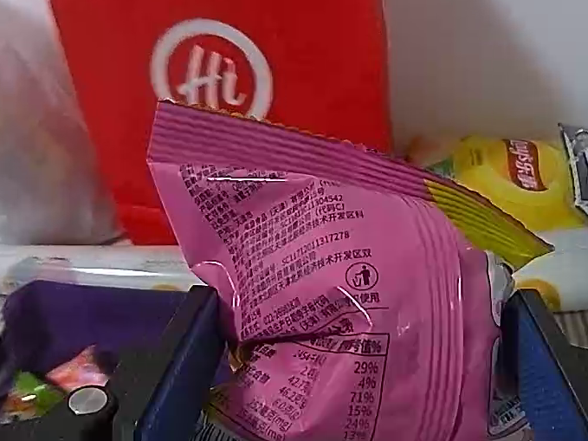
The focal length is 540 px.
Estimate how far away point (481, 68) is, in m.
0.452
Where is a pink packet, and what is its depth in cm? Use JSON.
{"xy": [361, 311], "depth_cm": 10.0}
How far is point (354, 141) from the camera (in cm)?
34.4
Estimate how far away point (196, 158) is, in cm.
11.2
